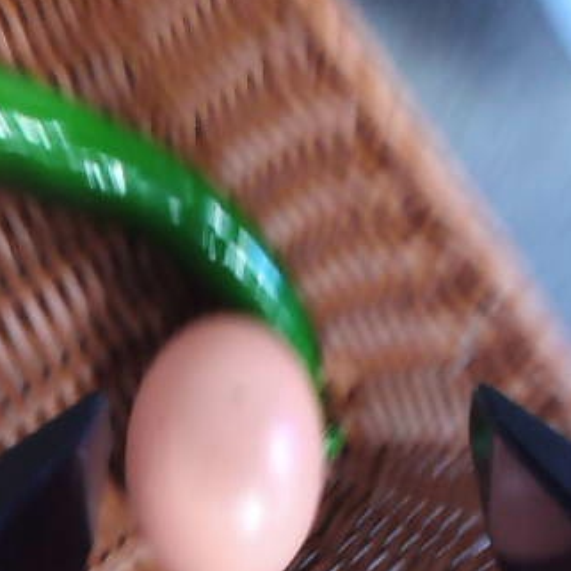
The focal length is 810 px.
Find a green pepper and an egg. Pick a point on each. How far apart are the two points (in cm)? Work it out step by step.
Green pepper: pixel (50, 146), depth ≈ 17.4 cm
Egg: pixel (228, 454), depth ≈ 16.6 cm
Difference in the image plane ≈ 7.5 cm
Depth difference = 17.4 - 16.6 = 0.8 cm
Straight-line distance = sqrt(difference in the image plane^2 + depth difference^2) = sqrt(7.5^2 + 0.8^2) = 7.5 cm
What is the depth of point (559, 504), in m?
0.092
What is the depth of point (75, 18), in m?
0.214
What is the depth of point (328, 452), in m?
0.227
